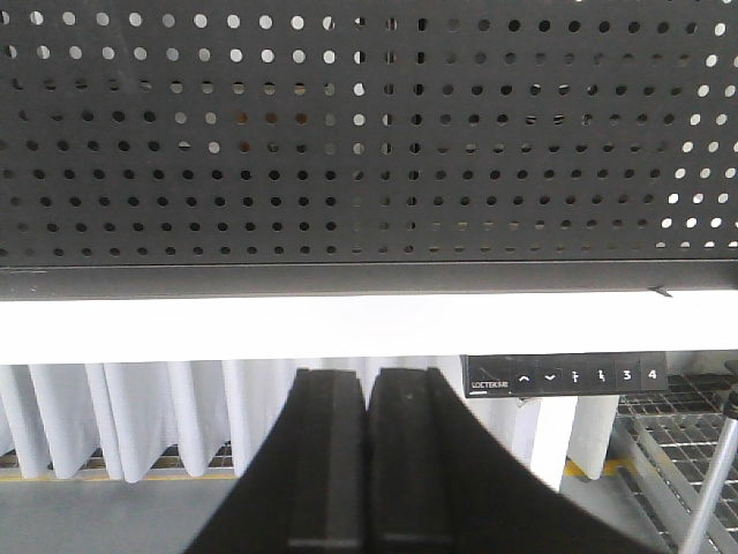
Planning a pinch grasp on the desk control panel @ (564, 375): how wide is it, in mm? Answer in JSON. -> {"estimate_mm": 26}
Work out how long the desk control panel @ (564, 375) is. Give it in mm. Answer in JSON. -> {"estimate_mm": 137}
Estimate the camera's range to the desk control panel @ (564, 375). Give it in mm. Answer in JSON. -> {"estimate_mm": 364}
